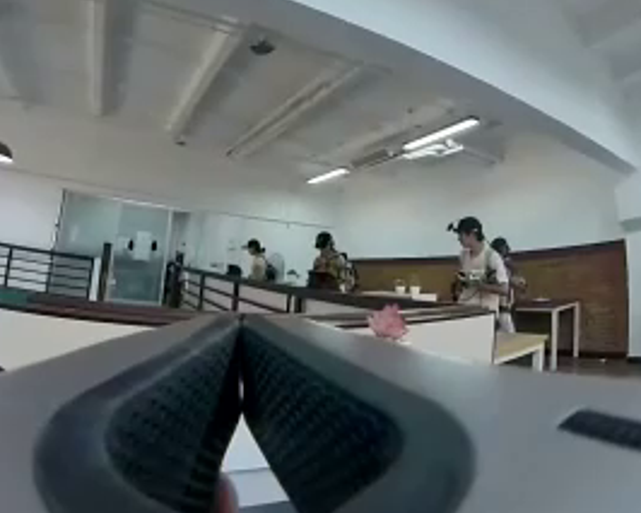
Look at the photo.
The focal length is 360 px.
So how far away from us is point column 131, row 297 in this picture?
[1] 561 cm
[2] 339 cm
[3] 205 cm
1
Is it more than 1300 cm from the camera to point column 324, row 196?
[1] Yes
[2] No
2
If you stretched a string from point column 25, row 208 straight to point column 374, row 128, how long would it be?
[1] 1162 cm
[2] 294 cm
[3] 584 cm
3
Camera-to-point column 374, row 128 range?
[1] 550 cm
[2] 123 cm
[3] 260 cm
1
